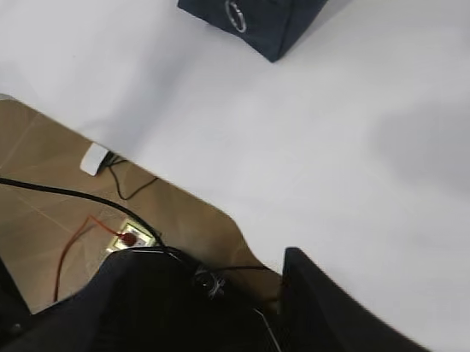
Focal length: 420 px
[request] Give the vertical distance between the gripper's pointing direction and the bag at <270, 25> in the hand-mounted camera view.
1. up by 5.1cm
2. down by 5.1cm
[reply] 1.
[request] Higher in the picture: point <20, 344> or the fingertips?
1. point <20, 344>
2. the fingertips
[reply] 2.
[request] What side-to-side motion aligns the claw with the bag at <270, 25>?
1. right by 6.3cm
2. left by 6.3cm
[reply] 1.
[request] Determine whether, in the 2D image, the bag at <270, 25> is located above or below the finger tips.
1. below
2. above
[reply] 2.
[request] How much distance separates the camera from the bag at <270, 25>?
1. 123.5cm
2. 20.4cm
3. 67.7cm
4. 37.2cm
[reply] 4.
